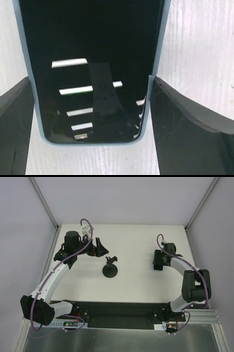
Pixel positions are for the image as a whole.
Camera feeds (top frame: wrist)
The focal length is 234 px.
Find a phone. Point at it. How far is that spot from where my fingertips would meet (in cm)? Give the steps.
Where the fingertips would meet: pixel (94, 83), depth ≈ 14.9 cm
Phone: pixel (91, 22), depth ≈ 11.4 cm
Ahead = object depth - fingertip depth = 11.4 - 14.9 = -3.5 cm
Right of the fingertips ≈ -0.1 cm
Down from the fingertips ≈ -3.4 cm
Distance = sqrt(ahead^2 + right^2 + down^2) = sqrt((-3.5)^2 + (-0.1)^2 + (-3.4)^2) = 4.9 cm
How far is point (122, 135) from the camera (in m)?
0.163
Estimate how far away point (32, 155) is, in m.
0.210
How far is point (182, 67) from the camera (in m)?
0.174
